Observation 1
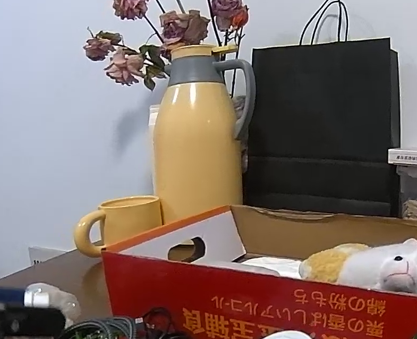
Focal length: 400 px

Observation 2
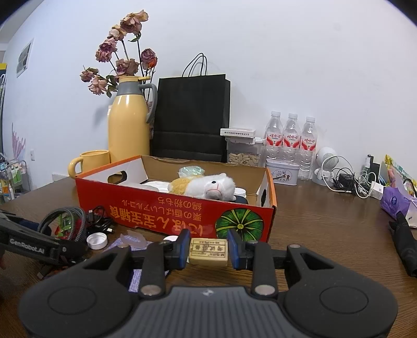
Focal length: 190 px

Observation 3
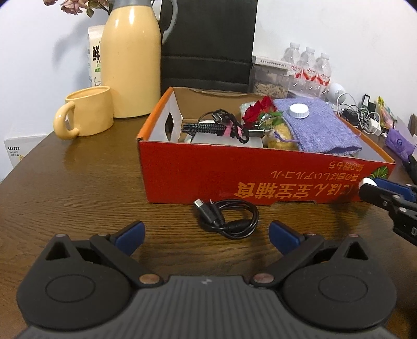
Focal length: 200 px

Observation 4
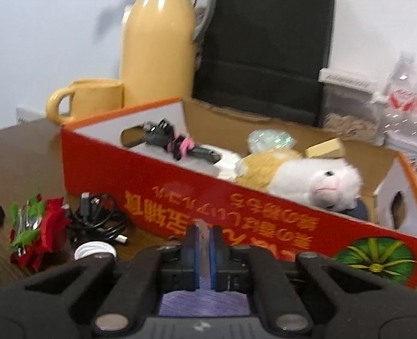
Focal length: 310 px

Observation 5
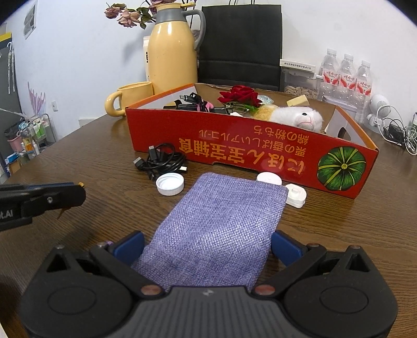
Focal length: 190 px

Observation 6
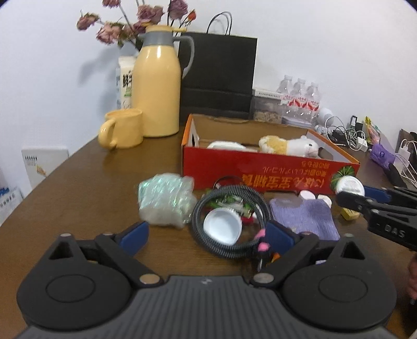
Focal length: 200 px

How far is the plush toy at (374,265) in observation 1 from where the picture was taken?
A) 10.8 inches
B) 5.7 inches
A

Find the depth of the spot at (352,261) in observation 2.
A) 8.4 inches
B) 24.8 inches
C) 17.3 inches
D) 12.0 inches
A

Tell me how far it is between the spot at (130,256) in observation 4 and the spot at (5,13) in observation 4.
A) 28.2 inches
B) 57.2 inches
B

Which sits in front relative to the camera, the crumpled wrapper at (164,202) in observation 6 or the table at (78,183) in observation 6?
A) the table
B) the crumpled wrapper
B

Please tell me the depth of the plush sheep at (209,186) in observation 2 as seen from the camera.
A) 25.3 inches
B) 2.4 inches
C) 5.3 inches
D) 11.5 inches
D

